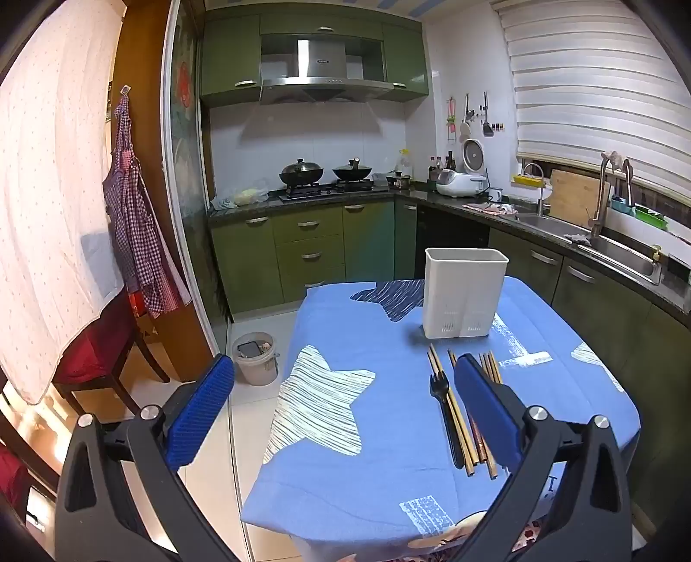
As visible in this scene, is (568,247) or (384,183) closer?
(568,247)

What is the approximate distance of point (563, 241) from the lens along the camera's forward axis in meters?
0.733

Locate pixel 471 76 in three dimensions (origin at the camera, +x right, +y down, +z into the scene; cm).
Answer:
(94.0, -151.5, 133.9)

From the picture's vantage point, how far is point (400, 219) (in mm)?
1812

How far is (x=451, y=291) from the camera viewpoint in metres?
0.420

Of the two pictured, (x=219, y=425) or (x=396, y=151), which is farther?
(x=396, y=151)

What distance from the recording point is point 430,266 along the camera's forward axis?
1.368 feet

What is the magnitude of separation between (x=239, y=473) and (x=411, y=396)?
92.8cm

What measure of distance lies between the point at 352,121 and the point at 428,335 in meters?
2.139

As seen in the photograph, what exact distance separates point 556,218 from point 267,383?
1806 millimetres

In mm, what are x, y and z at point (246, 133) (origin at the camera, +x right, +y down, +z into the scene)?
(-765, -1182, 1769)

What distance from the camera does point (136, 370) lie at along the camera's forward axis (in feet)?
4.335

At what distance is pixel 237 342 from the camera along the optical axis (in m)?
1.367

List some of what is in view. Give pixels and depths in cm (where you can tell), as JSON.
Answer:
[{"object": "checked apron", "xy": [134, 225], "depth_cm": 80.6}, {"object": "red-cushioned chair", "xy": [99, 350]}, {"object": "blue-clothed table", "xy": [389, 432], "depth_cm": 30.3}, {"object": "white utensil holder", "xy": [464, 292], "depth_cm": 41.8}, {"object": "bucket", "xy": [255, 357], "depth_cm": 130.5}, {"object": "black fork", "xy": [443, 407], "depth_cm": 32.9}]

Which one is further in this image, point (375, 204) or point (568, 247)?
point (375, 204)

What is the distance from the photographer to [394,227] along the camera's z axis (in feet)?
6.286

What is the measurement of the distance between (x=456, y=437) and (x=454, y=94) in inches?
88.12

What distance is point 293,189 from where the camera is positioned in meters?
1.817
